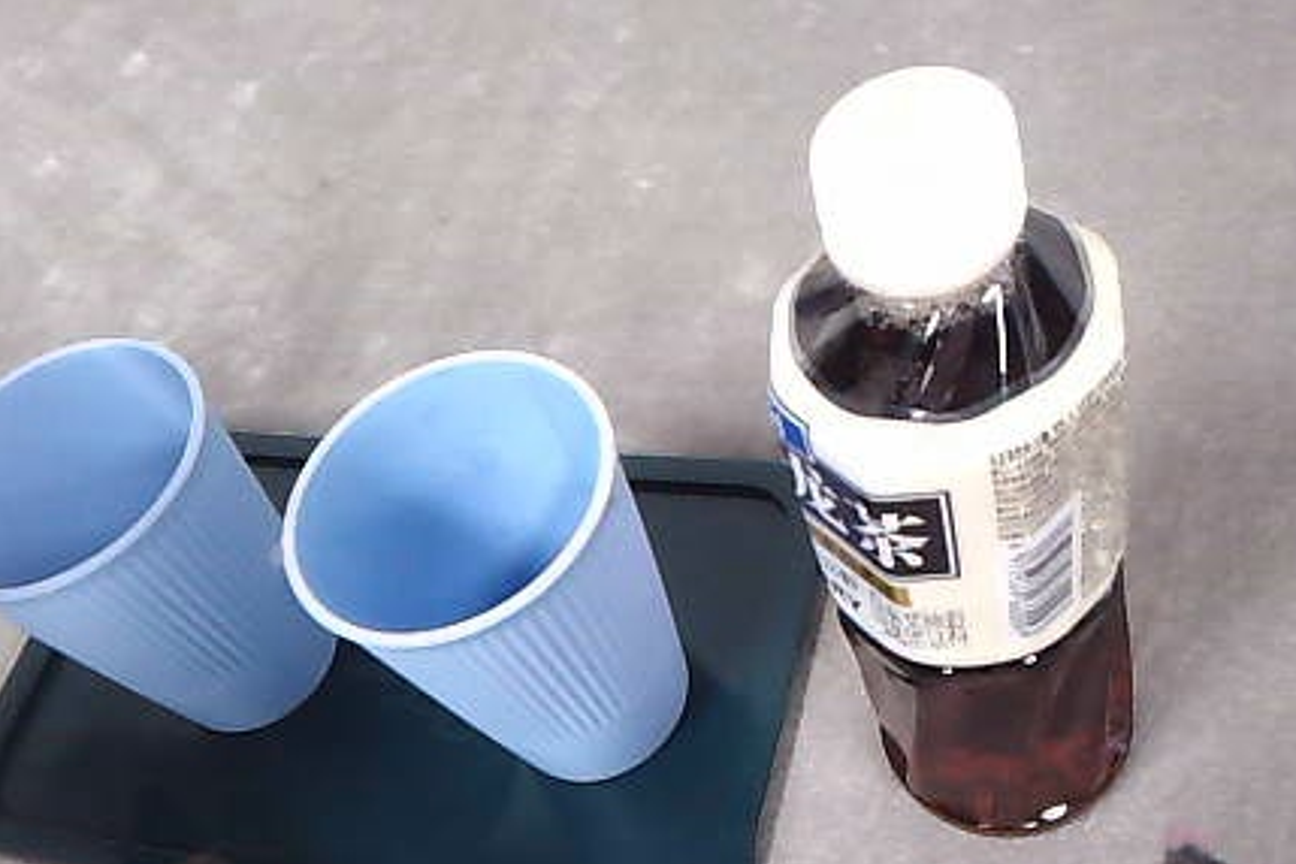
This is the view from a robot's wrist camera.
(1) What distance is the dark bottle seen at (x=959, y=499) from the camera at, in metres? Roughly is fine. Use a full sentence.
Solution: Seen from the camera, the dark bottle seen at (x=959, y=499) lies at a depth of 0.22 m.
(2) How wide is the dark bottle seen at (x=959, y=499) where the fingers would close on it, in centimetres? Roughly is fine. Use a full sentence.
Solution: A grasp on the dark bottle seen at (x=959, y=499) requires a jaw opening of about 6 cm.
